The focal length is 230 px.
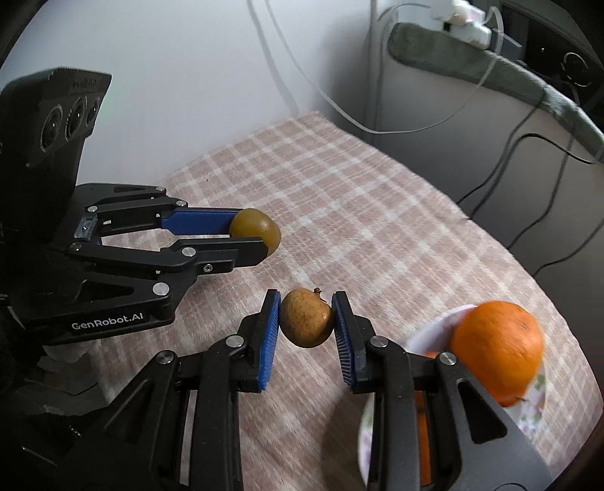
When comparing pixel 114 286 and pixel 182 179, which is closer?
pixel 114 286

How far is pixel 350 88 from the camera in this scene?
1.309 ft

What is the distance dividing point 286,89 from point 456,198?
14.20 inches

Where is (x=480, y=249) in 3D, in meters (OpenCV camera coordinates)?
(0.196, 0.012, 0.204)

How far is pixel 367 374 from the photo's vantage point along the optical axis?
0.068 meters

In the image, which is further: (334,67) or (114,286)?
(334,67)

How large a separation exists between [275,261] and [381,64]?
1.409ft

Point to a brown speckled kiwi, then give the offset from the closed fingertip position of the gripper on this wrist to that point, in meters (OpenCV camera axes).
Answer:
[307, 317], offset (0.000, -0.001, -0.028)

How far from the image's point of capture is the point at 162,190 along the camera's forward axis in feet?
0.468

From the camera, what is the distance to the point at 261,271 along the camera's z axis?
0.680 ft

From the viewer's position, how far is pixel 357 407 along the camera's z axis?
133 mm

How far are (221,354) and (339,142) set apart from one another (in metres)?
0.323

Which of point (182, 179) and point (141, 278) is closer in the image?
point (141, 278)

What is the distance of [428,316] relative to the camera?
17.0 cm

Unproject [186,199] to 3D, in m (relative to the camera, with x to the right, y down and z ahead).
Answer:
(-0.147, -0.050, 0.264)

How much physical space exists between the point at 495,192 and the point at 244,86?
436 millimetres

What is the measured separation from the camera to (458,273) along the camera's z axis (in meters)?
0.191

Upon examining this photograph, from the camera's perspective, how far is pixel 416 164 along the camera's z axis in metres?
0.413

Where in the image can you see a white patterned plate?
[535,400]
